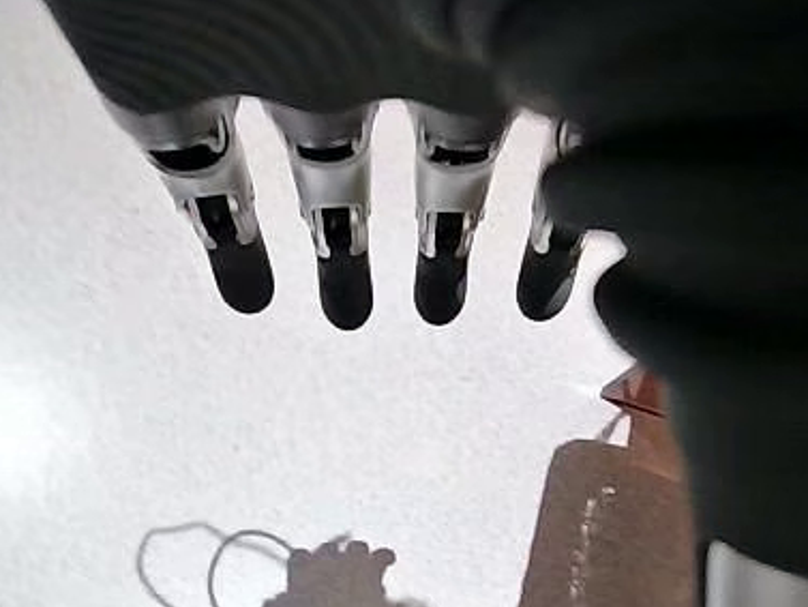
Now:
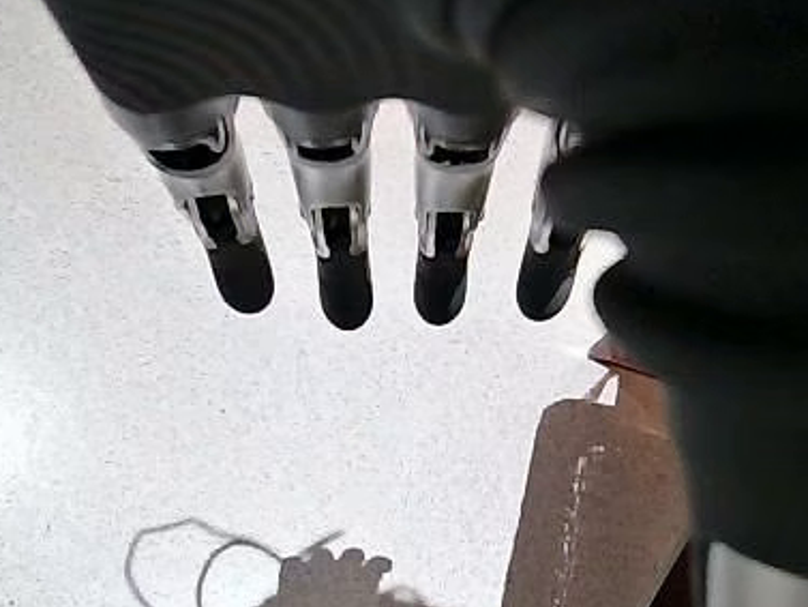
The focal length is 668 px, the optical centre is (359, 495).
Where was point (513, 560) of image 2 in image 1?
[521, 601]
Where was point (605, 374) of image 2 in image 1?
[617, 414]
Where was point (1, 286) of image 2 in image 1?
[22, 319]
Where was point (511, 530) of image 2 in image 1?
[521, 574]
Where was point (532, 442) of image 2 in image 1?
[545, 484]
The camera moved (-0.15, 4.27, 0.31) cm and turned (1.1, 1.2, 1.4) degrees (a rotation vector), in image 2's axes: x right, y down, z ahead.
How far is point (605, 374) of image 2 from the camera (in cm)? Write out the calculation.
Same point in image 1: (617, 414)
Lens distortion: small
Without the rotation = (617, 414) rotated by (-1.1, -1.2, -1.4) degrees = (599, 422)
Parallax in y = 422 - 374 = 48 px
Pixels from centre = 422 - 495 = -73 px
Depth = (focal length * move down - pixels from centre * move ahead) / parallax = (668 * 4.27 - (-73) * 0.31) / 48 = (2852.36 - (-22.63)) / 48 = 2874.99 / 48 = 59.9 cm
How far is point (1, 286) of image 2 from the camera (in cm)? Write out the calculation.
Same point in image 1: (22, 319)
Lens distortion: small
Without the rotation = (22, 319) rotated by (-1.1, -1.2, -1.4) degrees = (2, 339)
Parallax in y = 339 - 286 = 53 px
Pixels from centre = 339 - 495 = -156 px
Depth = (focal length * move down - pixels from centre * move ahead) / parallax = (668 * 4.27 - (-156) * 0.31) / 53 = (2852.36 - (-48.36)) / 53 = 2900.72 / 53 = 54.7 cm
